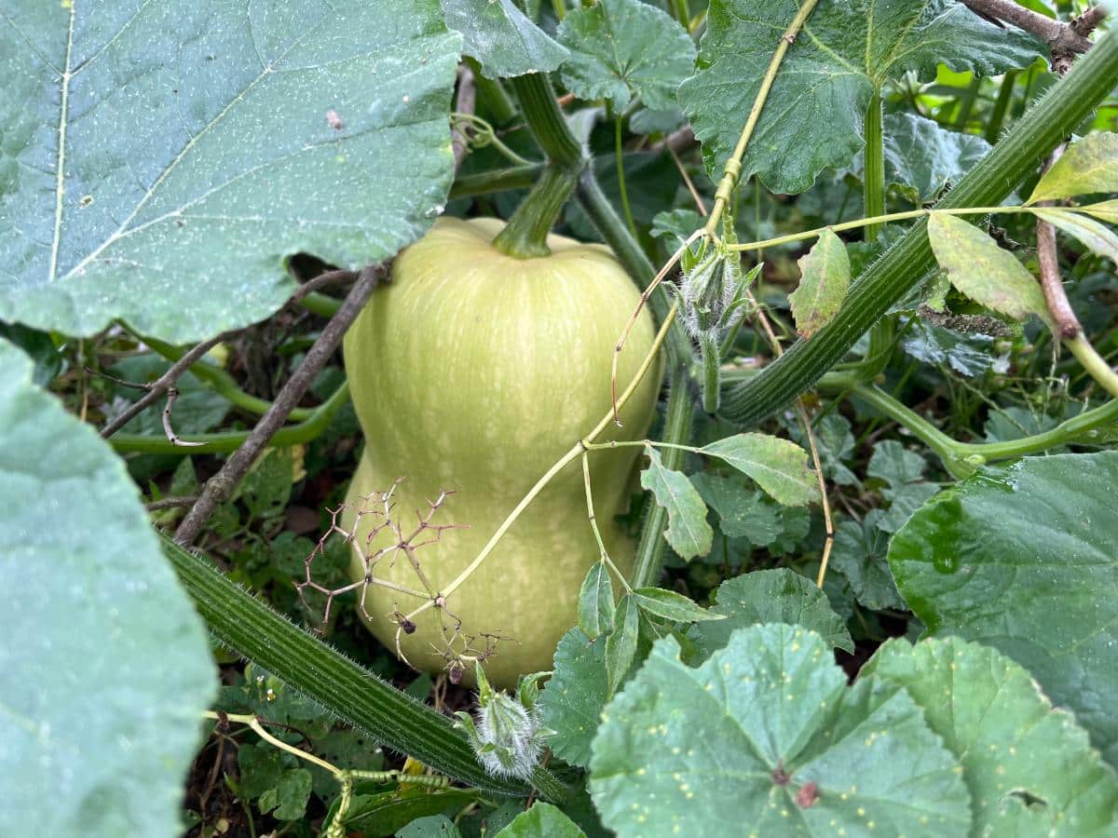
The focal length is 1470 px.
For this image, determine the depth of the unripe butternut squash at (x=494, y=432). (Unit: inches) Tell me briefly.
Answer: From the lens, the unripe butternut squash at (x=494, y=432) is about 29.8 in away.
For this image, determine the depth of the small green leaf at (x=770, y=608). (Unit: inches) Tell me briefly.
Answer: From the lens, the small green leaf at (x=770, y=608) is about 26.7 in away.
For this image, determine the depth of the brown twig at (x=278, y=409). (Unit: inches) Tell me briefly.
Answer: From the lens, the brown twig at (x=278, y=409) is about 31.4 in away.
For this image, determine the depth of the yellowing leaf at (x=770, y=465). (Unit: inches) Tell me briefly.
Answer: From the lens, the yellowing leaf at (x=770, y=465) is about 24.8 in away.
For this image, determine the depth of the thick green stem at (x=335, y=678). (Unit: inches) Tell me briefly.
Answer: From the lens, the thick green stem at (x=335, y=678) is about 25.9 in away.
For this image, determine the depth of the pale green vine stem at (x=550, y=474). (Unit: inches) Tell me briefly.
Answer: From the lens, the pale green vine stem at (x=550, y=474) is about 25.8 in away.
